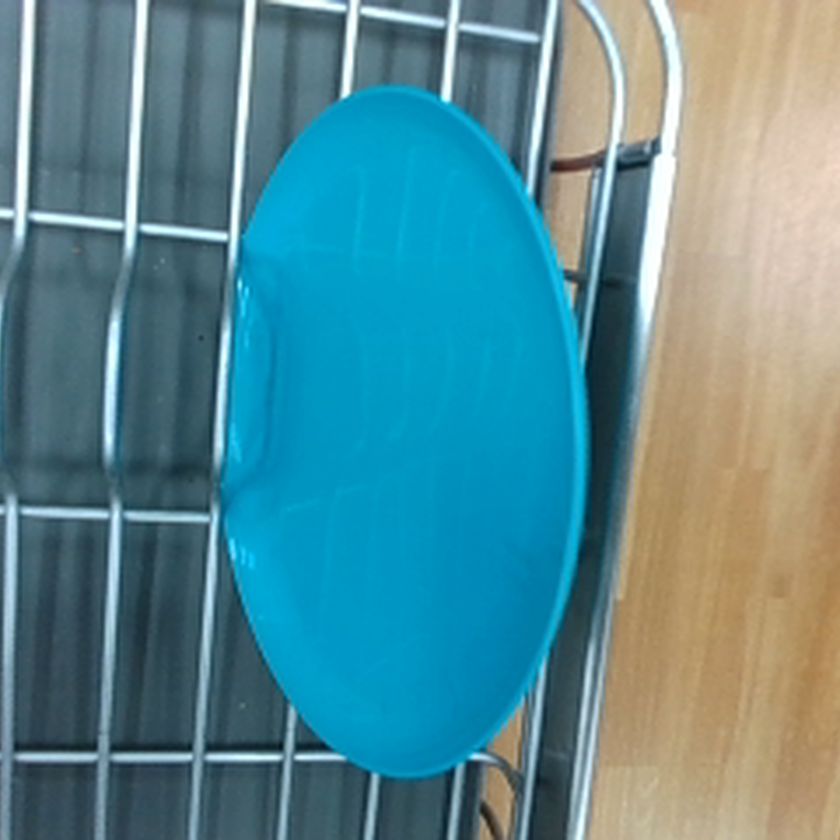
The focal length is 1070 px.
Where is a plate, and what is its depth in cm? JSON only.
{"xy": [404, 421], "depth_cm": 28.1}
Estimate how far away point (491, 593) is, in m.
0.250
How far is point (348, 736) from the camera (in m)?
0.296
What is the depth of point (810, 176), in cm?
41.5
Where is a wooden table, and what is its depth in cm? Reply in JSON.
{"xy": [799, 386], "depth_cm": 43.2}
